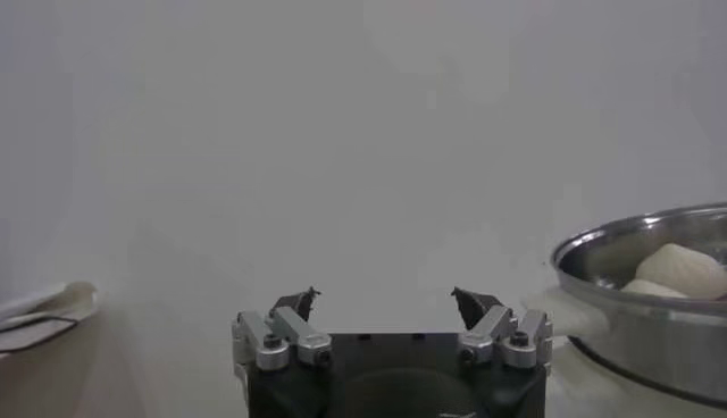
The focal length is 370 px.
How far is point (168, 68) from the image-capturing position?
579 millimetres

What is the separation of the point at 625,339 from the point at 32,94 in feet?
2.686

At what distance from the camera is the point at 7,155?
1.904ft

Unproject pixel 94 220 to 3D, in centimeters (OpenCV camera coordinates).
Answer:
(-44.0, 1.7, 60.2)

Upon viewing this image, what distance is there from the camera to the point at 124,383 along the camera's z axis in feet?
2.117

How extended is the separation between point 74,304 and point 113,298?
5.6 centimetres

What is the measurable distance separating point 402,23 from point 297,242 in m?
0.395

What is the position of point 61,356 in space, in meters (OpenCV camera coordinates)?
(-0.518, 0.248, 0.631)

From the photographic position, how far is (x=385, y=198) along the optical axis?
62.9cm

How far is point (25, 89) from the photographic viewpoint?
569mm

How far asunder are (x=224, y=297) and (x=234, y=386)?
167mm

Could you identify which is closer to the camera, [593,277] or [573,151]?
[593,277]

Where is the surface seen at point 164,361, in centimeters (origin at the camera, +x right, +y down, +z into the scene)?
(-35.0, 26.2, 64.4)

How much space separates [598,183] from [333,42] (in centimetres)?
50.9

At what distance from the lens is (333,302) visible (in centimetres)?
64.9

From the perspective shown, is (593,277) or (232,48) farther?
(232,48)

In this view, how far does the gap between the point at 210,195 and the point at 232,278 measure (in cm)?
14.3

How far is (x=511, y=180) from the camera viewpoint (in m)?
0.638

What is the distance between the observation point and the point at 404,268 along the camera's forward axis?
648 millimetres

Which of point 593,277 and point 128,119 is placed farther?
point 128,119

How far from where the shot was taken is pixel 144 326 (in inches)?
24.89
